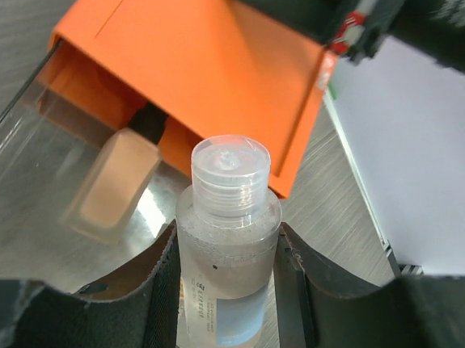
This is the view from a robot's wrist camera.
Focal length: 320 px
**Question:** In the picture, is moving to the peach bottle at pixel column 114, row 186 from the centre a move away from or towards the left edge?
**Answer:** Towards.

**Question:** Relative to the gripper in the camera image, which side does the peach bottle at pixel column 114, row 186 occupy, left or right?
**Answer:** Left.

